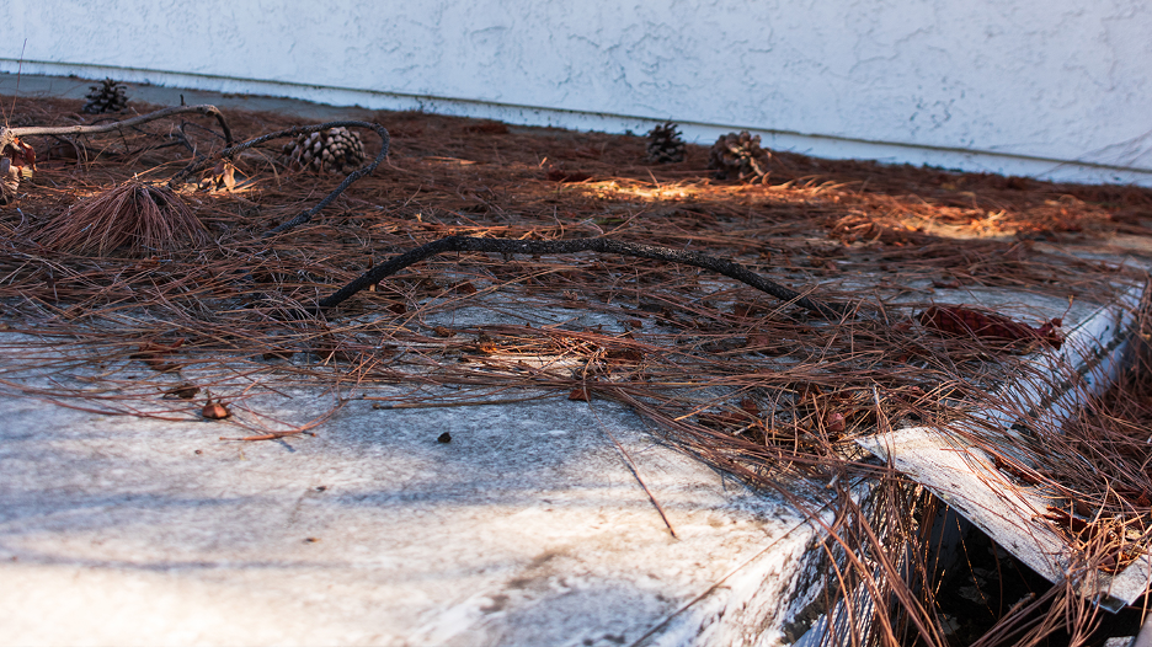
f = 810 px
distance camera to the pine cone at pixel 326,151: 1180 mm
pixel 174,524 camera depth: 420 mm
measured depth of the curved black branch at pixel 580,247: 626 mm
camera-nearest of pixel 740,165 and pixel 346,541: pixel 346,541
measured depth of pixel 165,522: 421 mm
